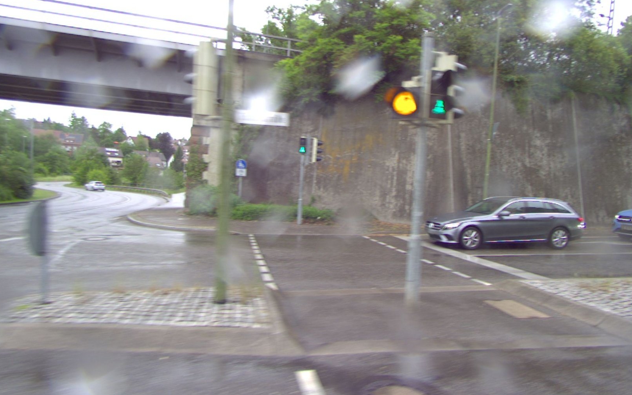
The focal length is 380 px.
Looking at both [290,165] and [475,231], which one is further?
[290,165]

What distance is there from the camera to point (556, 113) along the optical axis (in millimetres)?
16739

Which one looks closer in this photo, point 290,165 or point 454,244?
point 454,244

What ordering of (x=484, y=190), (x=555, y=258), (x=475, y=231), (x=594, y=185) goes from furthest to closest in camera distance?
(x=594, y=185) > (x=484, y=190) > (x=475, y=231) > (x=555, y=258)

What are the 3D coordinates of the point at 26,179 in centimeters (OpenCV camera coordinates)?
(-2578, -159, 3391)

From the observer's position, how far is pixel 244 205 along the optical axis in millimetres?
15907

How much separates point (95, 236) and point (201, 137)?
9.15 metres

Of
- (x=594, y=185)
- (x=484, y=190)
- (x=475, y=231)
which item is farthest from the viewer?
(x=594, y=185)

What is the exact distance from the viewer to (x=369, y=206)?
626 inches

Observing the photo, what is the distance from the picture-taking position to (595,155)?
1690 centimetres

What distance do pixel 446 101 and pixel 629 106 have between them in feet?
60.9

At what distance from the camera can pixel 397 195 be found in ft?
51.1

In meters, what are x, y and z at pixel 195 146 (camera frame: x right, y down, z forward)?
(-6.17, -2.52, 19.66)

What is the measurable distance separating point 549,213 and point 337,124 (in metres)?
8.81

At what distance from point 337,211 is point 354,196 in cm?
105

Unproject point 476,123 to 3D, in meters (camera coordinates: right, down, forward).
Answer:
(6.49, -2.87, 15.69)

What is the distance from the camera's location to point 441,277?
22.5ft

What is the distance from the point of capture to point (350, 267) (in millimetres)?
7527

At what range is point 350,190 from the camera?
1628 cm

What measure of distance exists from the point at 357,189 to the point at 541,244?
6.96 metres

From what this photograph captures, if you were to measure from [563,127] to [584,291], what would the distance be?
45.6 ft

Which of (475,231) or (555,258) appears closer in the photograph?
(555,258)

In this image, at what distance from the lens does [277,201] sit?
1774 centimetres
